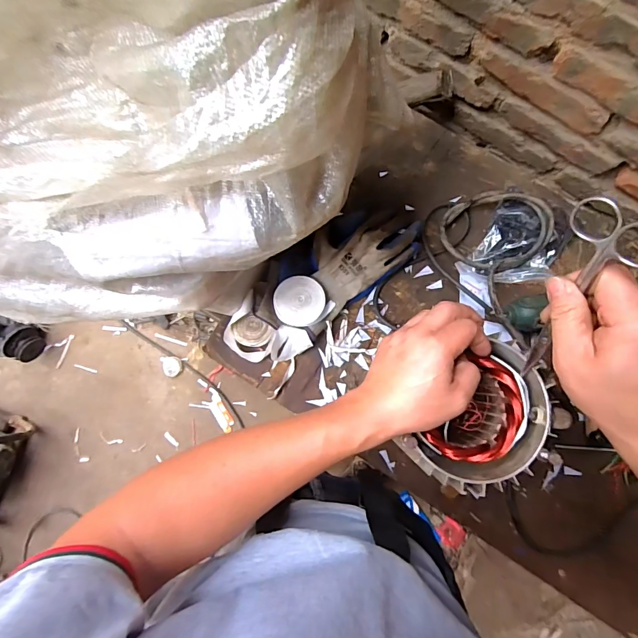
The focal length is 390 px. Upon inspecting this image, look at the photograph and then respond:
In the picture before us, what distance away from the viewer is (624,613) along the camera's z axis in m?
0.47

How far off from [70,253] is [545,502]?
59.4 centimetres

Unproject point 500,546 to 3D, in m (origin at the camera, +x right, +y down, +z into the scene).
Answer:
(0.230, 0.289, 0.493)

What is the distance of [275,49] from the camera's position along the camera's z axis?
7.58 inches

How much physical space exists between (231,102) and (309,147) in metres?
0.05

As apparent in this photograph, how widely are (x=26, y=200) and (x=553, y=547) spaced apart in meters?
0.65

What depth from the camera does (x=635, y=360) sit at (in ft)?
0.77

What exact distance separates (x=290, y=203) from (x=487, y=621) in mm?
1353

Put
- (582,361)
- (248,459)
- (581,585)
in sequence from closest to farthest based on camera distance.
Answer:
(582,361) → (248,459) → (581,585)

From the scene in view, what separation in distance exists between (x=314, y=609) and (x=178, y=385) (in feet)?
4.05

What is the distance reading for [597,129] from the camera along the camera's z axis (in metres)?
0.60

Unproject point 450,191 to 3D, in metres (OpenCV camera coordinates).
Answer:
(0.188, -0.182, 0.558)

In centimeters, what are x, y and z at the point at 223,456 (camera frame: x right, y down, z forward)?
(-7.3, 10.5, 29.6)

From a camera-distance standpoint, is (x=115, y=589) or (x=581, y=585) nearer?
(x=115, y=589)

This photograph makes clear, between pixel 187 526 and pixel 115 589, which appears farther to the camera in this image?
pixel 187 526

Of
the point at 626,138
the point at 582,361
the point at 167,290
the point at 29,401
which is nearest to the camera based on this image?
the point at 582,361

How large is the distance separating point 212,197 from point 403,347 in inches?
7.57

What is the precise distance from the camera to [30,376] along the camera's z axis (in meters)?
1.43

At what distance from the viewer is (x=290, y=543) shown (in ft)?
1.05

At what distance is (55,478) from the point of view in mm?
1349

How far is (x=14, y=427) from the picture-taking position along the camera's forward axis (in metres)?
1.39

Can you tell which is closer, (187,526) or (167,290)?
(187,526)

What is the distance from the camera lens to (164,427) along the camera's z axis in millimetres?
1358
